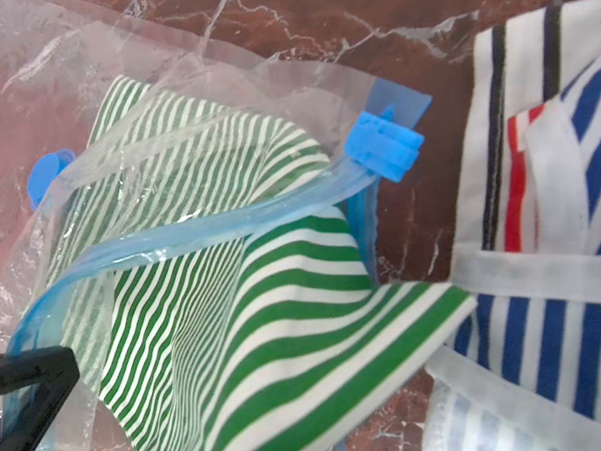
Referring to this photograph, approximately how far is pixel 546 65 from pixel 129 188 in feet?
0.72

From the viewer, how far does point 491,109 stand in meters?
0.19

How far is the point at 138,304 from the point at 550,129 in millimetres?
205

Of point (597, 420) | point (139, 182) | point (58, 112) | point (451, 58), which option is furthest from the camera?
point (58, 112)

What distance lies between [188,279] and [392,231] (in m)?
0.11

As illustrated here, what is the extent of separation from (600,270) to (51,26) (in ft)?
1.35

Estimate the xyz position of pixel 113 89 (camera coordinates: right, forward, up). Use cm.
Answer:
(-13.6, 28.2, 9.1)

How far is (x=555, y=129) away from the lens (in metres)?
0.15

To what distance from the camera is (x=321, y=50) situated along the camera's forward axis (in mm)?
243

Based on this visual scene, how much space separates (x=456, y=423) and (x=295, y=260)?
83mm

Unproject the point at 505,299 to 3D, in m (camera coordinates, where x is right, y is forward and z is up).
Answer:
(0.063, 0.147, -0.023)

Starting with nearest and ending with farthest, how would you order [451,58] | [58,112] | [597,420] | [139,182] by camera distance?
1. [597,420]
2. [451,58]
3. [139,182]
4. [58,112]

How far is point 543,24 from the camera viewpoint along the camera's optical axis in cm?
18.9

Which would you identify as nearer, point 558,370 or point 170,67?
point 558,370

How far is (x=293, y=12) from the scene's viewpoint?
0.26m

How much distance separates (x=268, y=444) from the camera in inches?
3.57

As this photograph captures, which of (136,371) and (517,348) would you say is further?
(136,371)

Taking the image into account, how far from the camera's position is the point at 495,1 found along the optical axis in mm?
217

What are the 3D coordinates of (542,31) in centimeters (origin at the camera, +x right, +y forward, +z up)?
(9.0, 18.8, 6.9)

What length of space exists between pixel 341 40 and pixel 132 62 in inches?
6.19

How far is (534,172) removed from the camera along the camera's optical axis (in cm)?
15.1

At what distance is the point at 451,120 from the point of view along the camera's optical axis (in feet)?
0.70

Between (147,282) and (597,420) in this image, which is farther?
(147,282)
